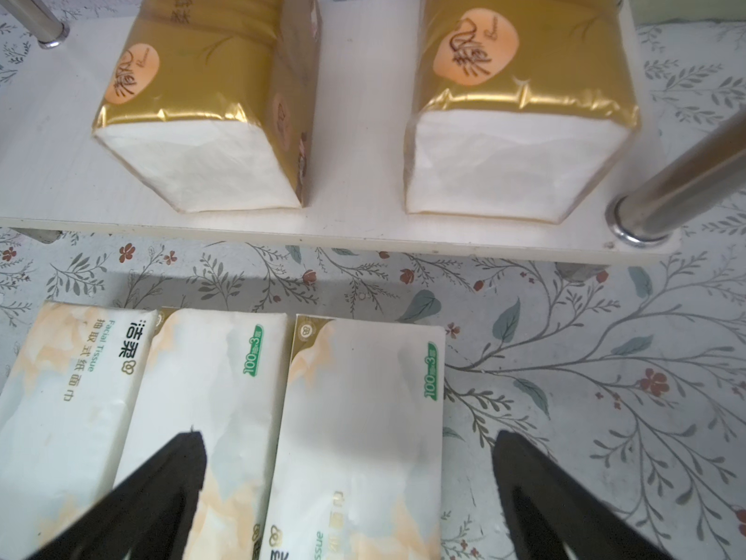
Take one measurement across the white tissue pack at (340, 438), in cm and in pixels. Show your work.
Real span ≈ 8.4 cm
Opposite edges: (279, 437), (441, 441)
Apparent span = √((441 − 279)² + (441 − 437)²) = 162 px
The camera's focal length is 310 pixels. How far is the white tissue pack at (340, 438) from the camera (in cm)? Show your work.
Depth = focal length × real span ÷ apparent span = 310 × 8.4 ÷ 162 = 16.1 cm
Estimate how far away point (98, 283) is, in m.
0.281
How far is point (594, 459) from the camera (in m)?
0.192
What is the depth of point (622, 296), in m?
0.219
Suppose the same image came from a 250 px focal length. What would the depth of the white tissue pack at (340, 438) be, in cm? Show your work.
Depth = focal length × real span ÷ apparent span = 250 × 8.4 ÷ 162 = 13.0 cm
